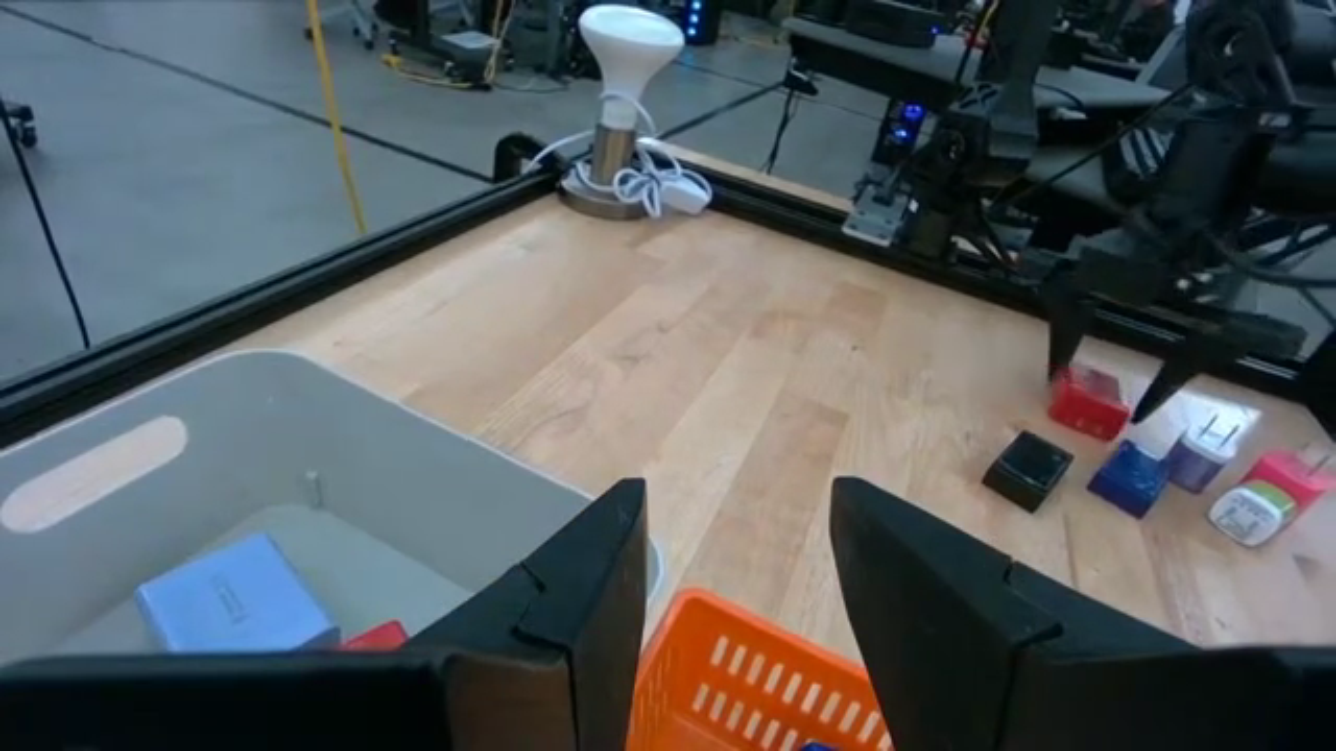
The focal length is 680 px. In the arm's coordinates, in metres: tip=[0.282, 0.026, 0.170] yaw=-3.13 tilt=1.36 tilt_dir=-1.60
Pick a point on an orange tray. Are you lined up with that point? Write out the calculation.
Orange tray: at (740, 687)
Spot straight below the gripper: below the picture
Error right in the picture ≈ 0.045 m
Error up in the picture ≈ 0.065 m
Picture right, in the arm's axes = (cos(yaw), sin(yaw)) = (cos(-3.13), sin(-3.13)) = (-1.000, -0.012)
Picture up, in the arm's axes = (-sin(yaw), cos(yaw)) = (0.012, -1.000)
Move = error right × picture right + error up × picture up = 0.045 × (-1.000, -0.012) + 0.065 × (0.012, -1.000) = (-0.044, -0.066) m
Target = tip + move = (0.282, 0.026) + (-0.044, -0.066) = (0.238, -0.040) m
Length of the move = √((-0.044)² + (-0.066)²) = 0.079 m
Lined up (within 0.02 m)? 0.079 ≥ 0.02, so no
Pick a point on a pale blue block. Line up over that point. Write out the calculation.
Pale blue block: at (230, 603)
Spot straight below the gripper: below the picture
Error right in the picture ≈ -0.137 m
Error up in the picture ≈ 0.075 m
Picture right, in the arm's axes = (cos(yaw), sin(yaw)) = (cos(-3.13), sin(-3.13)) = (-1.000, -0.012)
Picture up, in the arm's axes = (-sin(yaw), cos(yaw)) = (0.012, -1.000)
Move = error right × picture right + error up × picture up = -0.137 × (-1.000, -0.012) + 0.075 × (0.012, -1.000) = (0.138, -0.073) m
Target = tip + move = (0.282, 0.026) + (0.138, -0.073) = (0.420, -0.047) m
Length of the move = √(0.138² + (-0.073)²) = 0.156 m
Lined up to begin with (within 0.02 m)? 0.156 ≥ 0.02, so no
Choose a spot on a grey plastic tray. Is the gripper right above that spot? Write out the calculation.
Grey plastic tray: at (253, 445)
Spot straight below the gripper: below the picture
Error right in the picture ≈ -0.163 m
Error up in the picture ≈ 0.142 m
Picture right, in the arm's axes = (cos(yaw), sin(yaw)) = (cos(-3.13), sin(-3.13)) = (-1.000, -0.012)
Picture up, in the arm's axes = (-sin(yaw), cos(yaw)) = (0.012, -1.000)
Move = error right × picture right + error up × picture up = -0.163 × (-1.000, -0.012) + 0.142 × (0.012, -1.000) = (0.165, -0.140) m
Target = tip + move = (0.282, 0.026) + (0.165, -0.140) = (0.447, -0.114) m
Length of the move = √(0.165² + (-0.140)²) = 0.216 m
Lined up (within 0.02 m)? 0.216 ≥ 0.02, so no
